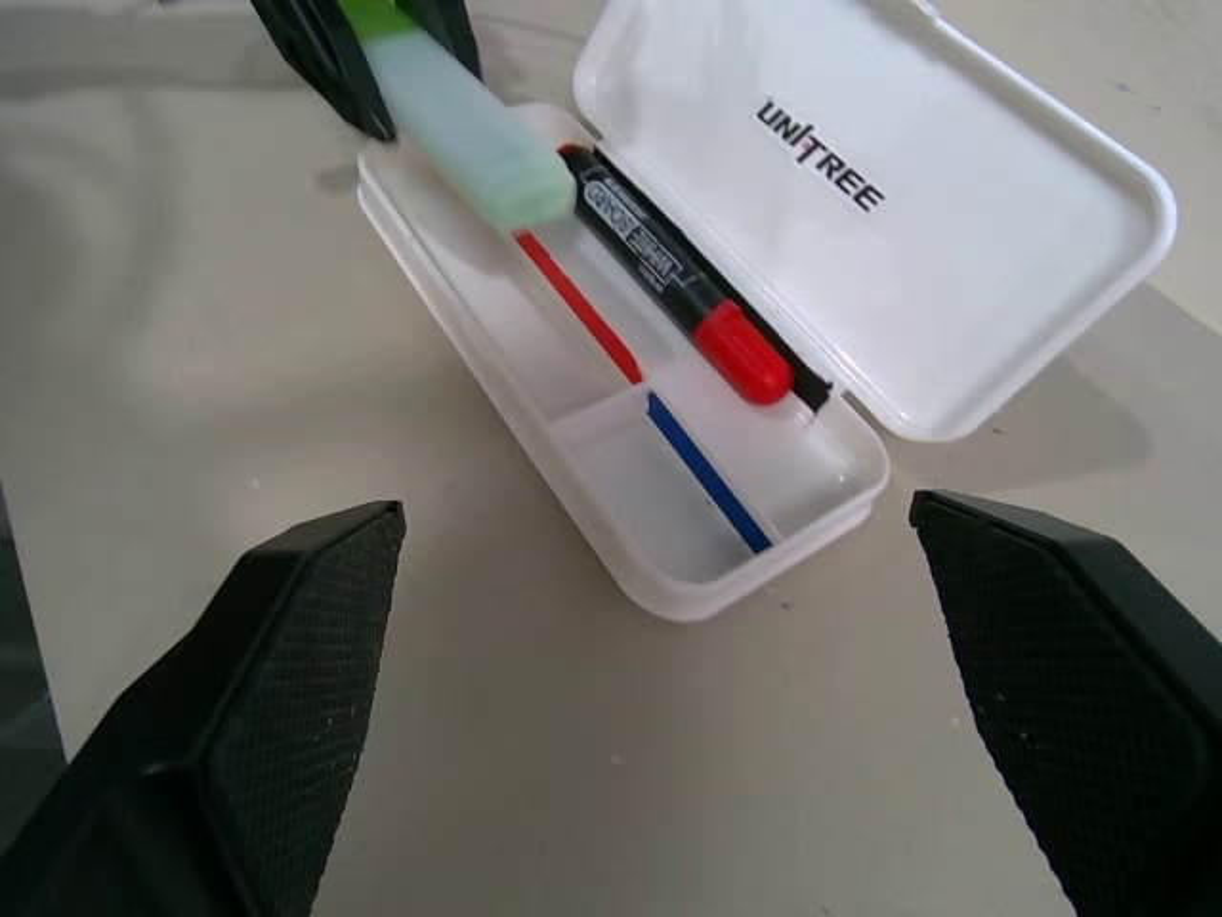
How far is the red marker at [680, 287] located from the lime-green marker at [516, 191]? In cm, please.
Around 6.3 centimeters

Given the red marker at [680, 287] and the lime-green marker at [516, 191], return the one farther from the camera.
The red marker

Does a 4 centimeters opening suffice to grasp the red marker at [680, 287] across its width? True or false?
True

